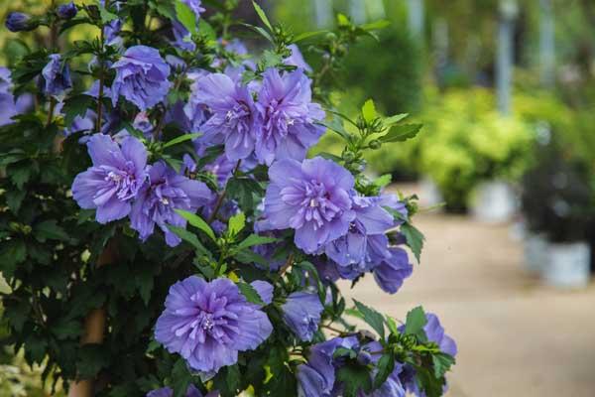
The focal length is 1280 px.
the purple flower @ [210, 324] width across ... 82 millimeters
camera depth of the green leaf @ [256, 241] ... 933 millimeters
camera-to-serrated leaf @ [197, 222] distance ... 915 millimeters
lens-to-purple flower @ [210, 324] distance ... 927 millimeters
